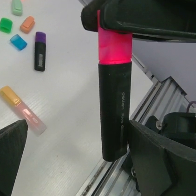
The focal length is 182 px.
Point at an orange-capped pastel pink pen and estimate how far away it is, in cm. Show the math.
Location: (22, 109)
Edges: (1, 88), (42, 132)
Apparent size = √((42 − 1)² + (132 − 88)²) = 60 px
Physical size ≈ 11.6 cm
Distance = focal length × physical size ÷ apparent size = 182 × 11.6 ÷ 60 = 35.2 cm
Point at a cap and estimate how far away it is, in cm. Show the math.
Location: (114, 46)
Edges: (98, 38), (132, 37)
Apparent size = √((132 − 98)² + (38 − 37)²) = 34 px
Physical size ≈ 2.2 cm
Distance = focal length × physical size ÷ apparent size = 182 × 2.2 ÷ 34 = 11.8 cm
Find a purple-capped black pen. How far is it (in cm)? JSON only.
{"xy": [40, 51], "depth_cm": 42.6}
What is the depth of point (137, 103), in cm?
53.8
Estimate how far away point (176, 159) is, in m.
0.07
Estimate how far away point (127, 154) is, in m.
0.44
